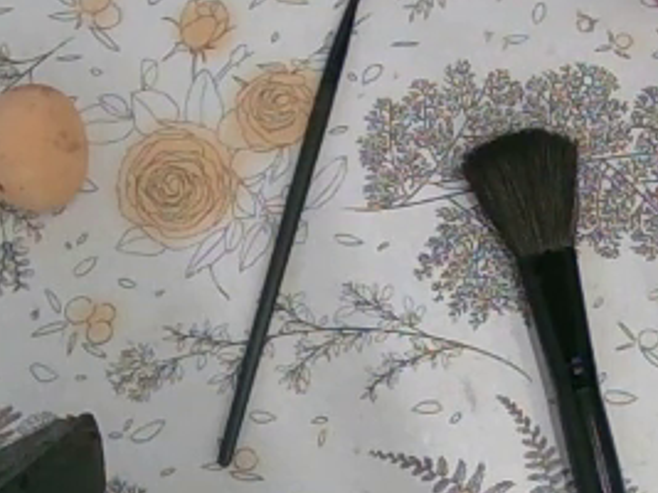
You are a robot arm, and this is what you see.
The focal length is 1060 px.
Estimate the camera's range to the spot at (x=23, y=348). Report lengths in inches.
approximately 13.5 inches
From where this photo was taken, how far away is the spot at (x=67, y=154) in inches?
approximately 13.0 inches
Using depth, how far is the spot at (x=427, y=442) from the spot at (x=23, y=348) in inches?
approximately 5.2 inches
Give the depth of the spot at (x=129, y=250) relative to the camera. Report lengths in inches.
approximately 13.7 inches
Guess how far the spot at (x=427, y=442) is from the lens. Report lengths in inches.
approximately 12.8 inches
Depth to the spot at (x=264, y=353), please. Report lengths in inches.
approximately 13.2 inches
